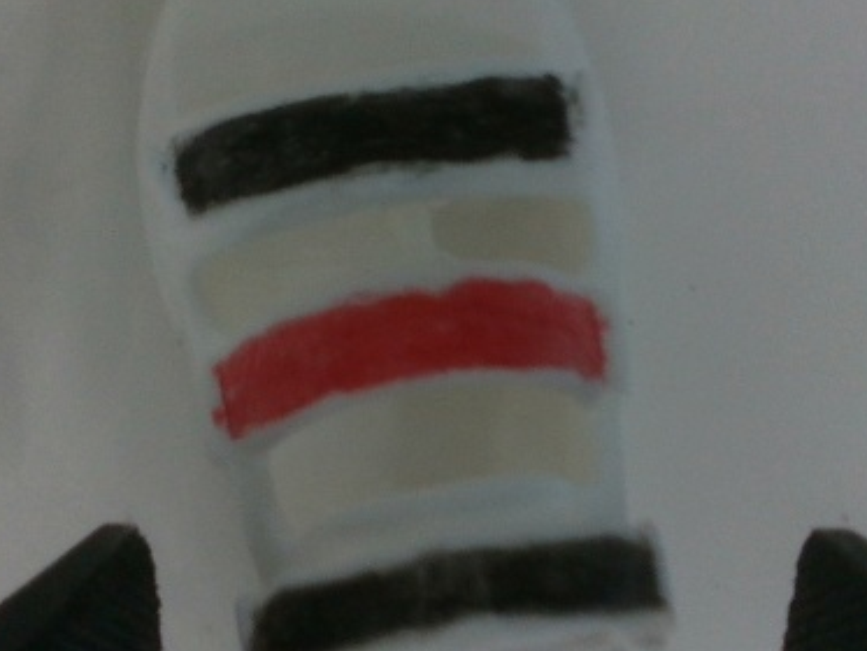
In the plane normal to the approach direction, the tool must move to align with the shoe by 0.7 cm to the left and 3.5 cm up.
